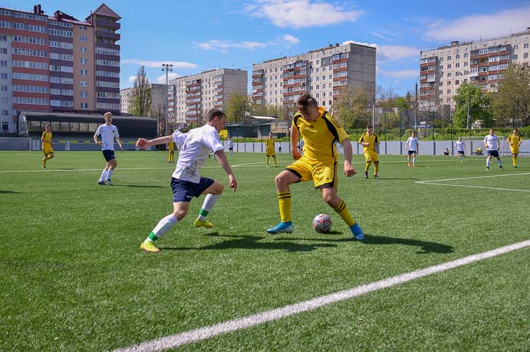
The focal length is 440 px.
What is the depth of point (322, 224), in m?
6.270
